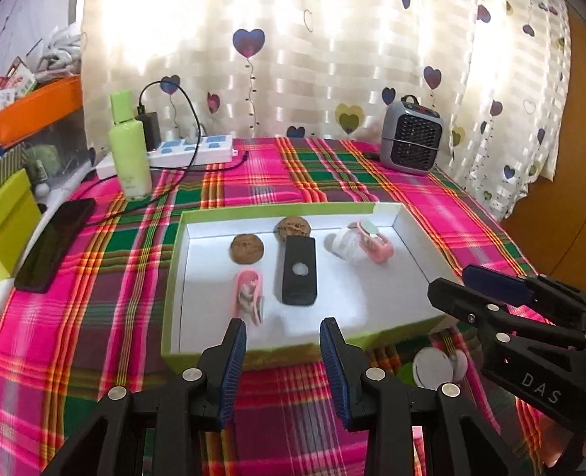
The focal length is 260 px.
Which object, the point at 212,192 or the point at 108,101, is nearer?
the point at 212,192

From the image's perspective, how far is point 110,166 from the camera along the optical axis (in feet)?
1.145

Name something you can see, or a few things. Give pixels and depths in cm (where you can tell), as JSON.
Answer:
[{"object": "power strip", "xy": [217, 154], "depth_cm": 38.5}, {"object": "dark phone", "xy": [54, 244]}, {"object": "green box tray", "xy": [177, 277], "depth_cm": 18.8}, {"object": "grey heater", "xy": [411, 136], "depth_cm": 38.9}, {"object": "green bottle", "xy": [129, 157], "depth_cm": 26.4}]

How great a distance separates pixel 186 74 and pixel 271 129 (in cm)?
22.6

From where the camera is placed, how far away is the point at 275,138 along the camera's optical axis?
19.61 inches

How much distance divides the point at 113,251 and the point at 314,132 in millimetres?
475

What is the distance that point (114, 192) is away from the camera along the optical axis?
0.324 metres

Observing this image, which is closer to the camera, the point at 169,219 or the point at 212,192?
the point at 169,219

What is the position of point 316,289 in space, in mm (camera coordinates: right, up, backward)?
(18, -39, -192)

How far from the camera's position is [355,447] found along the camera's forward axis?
0.120 m

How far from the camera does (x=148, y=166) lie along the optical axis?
0.979ft

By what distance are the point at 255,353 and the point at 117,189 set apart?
35.2 cm

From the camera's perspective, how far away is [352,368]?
0.261 feet

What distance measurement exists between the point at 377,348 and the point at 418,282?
0.093m

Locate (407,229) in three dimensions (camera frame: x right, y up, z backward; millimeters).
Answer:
(129, 12, -268)

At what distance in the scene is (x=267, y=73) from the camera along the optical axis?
1.425ft

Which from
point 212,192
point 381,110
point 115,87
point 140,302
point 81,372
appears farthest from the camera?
point 381,110

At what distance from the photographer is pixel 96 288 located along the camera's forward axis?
7.53 inches
